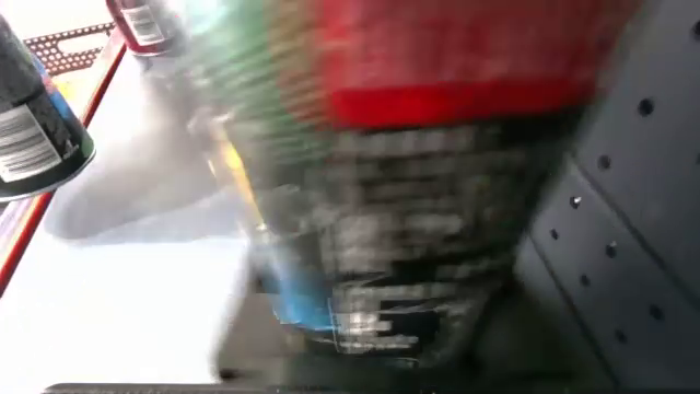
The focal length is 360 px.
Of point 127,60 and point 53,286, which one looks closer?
point 53,286

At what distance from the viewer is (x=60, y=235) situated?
228 millimetres

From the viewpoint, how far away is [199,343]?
18.0cm

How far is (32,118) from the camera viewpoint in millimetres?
182

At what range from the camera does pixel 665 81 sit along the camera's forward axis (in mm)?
119

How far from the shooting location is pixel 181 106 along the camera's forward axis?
318 mm

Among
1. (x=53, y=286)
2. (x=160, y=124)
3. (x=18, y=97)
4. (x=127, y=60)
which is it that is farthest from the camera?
(x=127, y=60)

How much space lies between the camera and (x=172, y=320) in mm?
190

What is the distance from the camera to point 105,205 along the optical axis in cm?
24.8

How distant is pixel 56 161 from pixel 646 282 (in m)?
0.285

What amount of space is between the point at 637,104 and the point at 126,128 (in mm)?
341

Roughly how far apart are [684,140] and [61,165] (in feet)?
0.923

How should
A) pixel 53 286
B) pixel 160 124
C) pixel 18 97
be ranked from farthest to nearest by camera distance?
pixel 160 124 → pixel 53 286 → pixel 18 97

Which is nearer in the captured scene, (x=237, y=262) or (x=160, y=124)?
(x=237, y=262)

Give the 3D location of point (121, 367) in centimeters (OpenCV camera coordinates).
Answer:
(-11.0, 8.4, 17.4)

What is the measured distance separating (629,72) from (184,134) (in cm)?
29.0

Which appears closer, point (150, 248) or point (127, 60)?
point (150, 248)

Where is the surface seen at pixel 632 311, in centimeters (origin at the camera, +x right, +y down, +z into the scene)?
(11.5, 4.7, 14.3)

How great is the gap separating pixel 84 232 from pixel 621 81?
0.298 metres

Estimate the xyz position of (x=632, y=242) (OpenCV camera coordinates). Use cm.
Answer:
(11.2, 1.8, 14.0)

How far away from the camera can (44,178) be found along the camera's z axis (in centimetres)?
19.3

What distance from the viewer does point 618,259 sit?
0.147 metres
